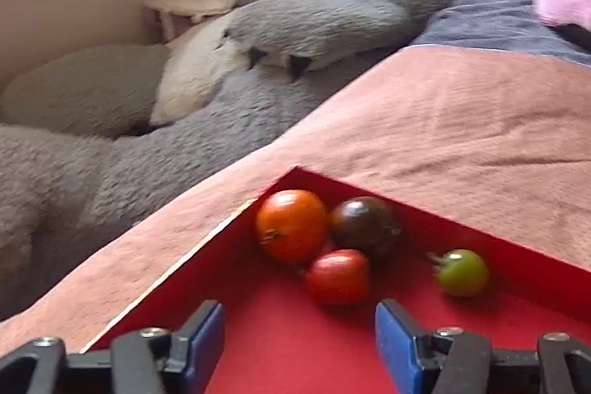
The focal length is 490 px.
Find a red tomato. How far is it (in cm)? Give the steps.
Location: (338, 277)
Edges: (304, 279), (370, 279)
Apparent size = 370 - 304 = 66 px
Real size ≈ 3.4 cm
Distance = focal length · real size / apparent size = 490 · 3.4 / 66 = 25.2 cm
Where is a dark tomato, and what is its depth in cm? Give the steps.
Location: (366, 228)
Edges: (332, 214), (398, 237)
Apparent size = √((398 - 332)² + (237 - 214)²) = 70 px
Real size ≈ 3.8 cm
Distance = focal length · real size / apparent size = 490 · 3.8 / 70 = 26.6 cm
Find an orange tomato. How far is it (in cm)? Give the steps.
Location: (290, 224)
Edges: (254, 227), (330, 227)
Apparent size = 330 - 254 = 76 px
Real size ≈ 4.1 cm
Distance = focal length · real size / apparent size = 490 · 4.1 / 76 = 26.4 cm
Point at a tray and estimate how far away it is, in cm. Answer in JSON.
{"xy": [292, 381], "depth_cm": 22.0}
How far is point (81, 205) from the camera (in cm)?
65.2
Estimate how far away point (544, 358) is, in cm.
8.4
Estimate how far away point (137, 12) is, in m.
1.145
